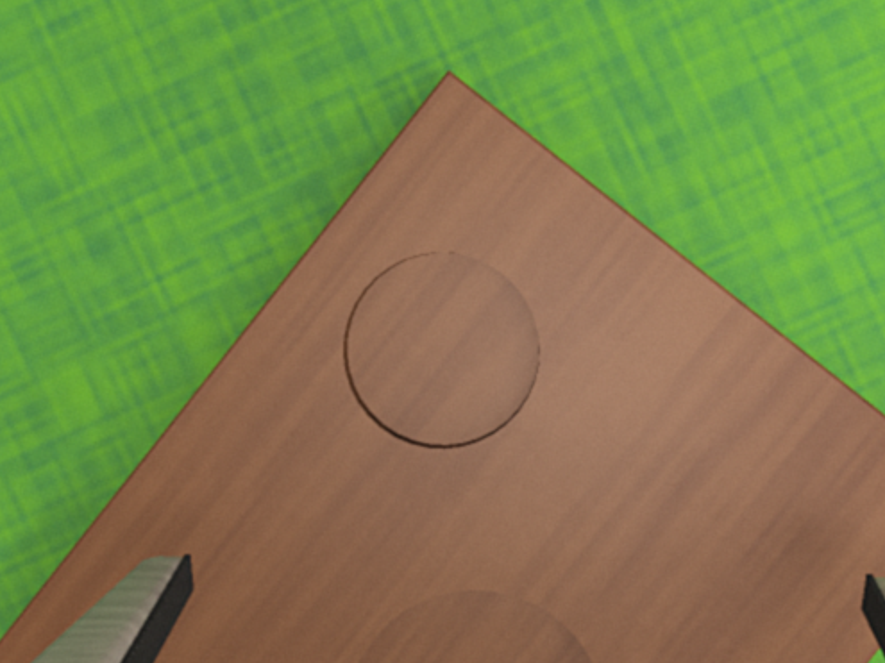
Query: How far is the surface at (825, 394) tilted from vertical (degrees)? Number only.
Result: 90
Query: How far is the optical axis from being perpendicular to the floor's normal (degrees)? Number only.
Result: 84
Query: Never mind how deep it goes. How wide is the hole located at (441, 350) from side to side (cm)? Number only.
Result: 2.8
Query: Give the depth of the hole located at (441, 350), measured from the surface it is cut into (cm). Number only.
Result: 0.4
